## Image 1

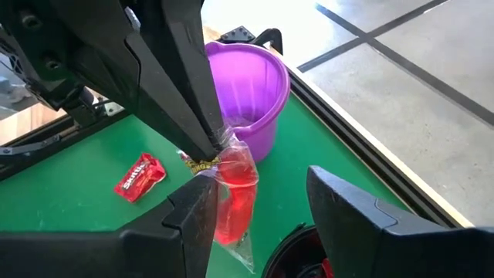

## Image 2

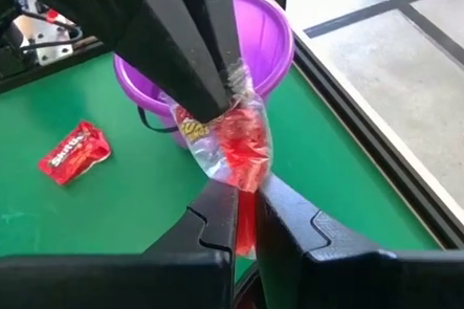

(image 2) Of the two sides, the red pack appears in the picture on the left.
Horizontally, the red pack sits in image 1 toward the left.
